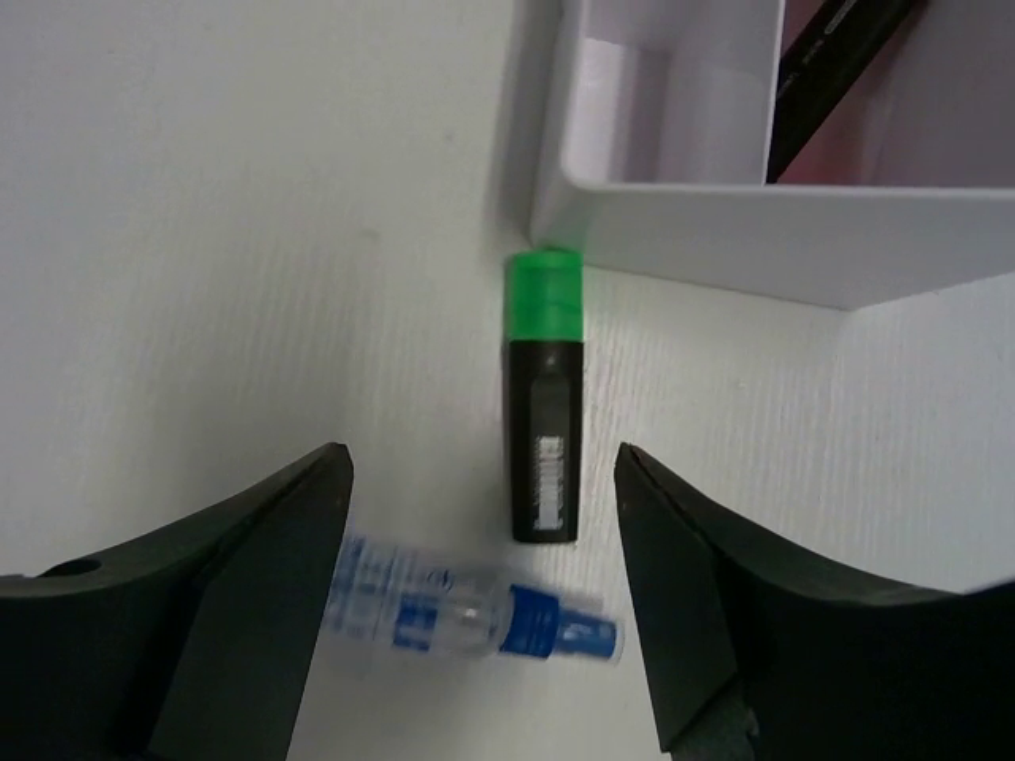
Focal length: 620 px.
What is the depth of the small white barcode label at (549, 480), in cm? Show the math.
Physical size ~ 3.2 cm
Opposite edges: (548, 528), (550, 437)
Apparent size = sqrt((550 - 548)**2 + (528 - 437)**2) = 91 px
Distance from the camera = focal length * physical size / apparent size = 620 * 3.2 / 91 = 21.8 cm
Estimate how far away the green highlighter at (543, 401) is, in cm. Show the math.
Physical size ~ 10.3 cm
Opposite edges: (543, 251), (543, 543)
Apparent size = 543 - 251 = 292 px
Distance from the camera = focal length * physical size / apparent size = 620 * 10.3 / 292 = 21.9 cm
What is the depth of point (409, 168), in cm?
23.3
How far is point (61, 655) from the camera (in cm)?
5.4
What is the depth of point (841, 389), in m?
0.248
